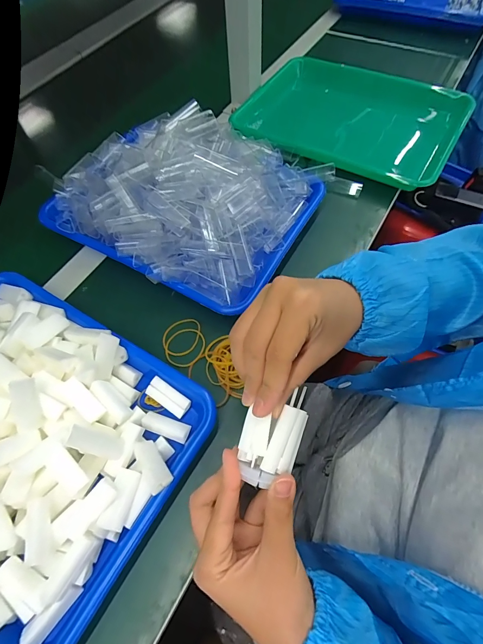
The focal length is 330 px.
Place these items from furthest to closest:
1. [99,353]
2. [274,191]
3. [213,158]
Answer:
[274,191] > [213,158] > [99,353]

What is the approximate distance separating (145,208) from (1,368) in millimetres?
224

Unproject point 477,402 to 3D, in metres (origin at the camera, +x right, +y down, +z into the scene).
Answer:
(0.173, 0.059, 0.242)

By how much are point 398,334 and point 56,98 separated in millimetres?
1333

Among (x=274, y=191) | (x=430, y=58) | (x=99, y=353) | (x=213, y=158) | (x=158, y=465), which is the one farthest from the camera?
(x=430, y=58)

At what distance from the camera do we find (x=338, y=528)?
1.154 feet

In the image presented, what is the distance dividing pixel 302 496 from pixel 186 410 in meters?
0.239

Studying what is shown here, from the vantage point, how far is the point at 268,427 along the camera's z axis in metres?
0.230

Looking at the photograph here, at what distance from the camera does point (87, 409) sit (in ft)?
1.001

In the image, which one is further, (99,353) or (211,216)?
(211,216)

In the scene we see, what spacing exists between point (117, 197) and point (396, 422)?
0.408 m

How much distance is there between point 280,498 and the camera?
0.215m

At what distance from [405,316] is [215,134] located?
302mm

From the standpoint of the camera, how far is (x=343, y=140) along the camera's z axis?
688mm

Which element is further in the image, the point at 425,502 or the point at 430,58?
the point at 430,58

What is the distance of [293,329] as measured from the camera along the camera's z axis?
214 millimetres

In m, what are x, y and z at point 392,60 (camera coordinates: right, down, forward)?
(0.310, -0.537, 0.679)

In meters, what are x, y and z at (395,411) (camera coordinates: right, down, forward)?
(0.172, 0.100, 0.369)

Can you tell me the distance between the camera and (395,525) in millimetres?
319

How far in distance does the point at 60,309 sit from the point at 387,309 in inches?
13.03

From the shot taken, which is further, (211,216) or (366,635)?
(211,216)

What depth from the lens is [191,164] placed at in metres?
0.371

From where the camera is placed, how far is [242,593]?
0.208m
